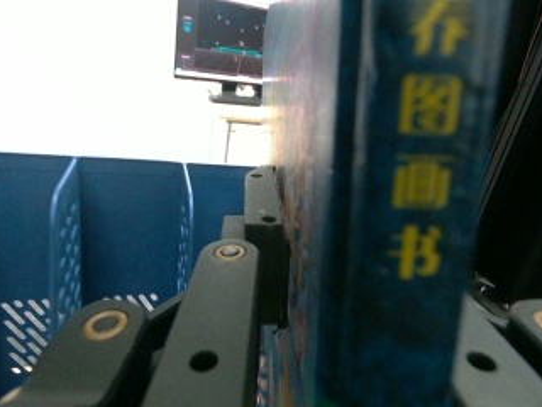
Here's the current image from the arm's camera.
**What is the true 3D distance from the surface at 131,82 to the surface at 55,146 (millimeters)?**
447 mm

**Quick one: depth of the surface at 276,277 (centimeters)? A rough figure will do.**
9 cm

